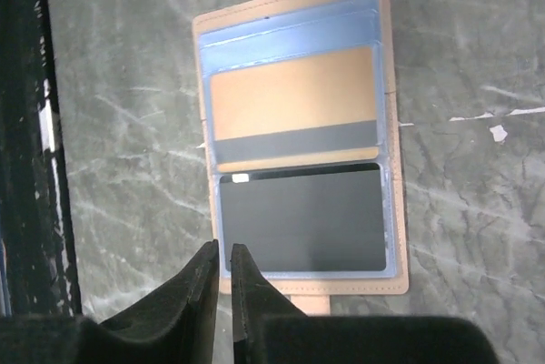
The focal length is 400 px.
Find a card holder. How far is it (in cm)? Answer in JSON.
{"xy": [294, 48], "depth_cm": 20.5}
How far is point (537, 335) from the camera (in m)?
0.18
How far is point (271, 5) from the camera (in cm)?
20.8
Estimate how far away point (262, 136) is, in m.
0.21
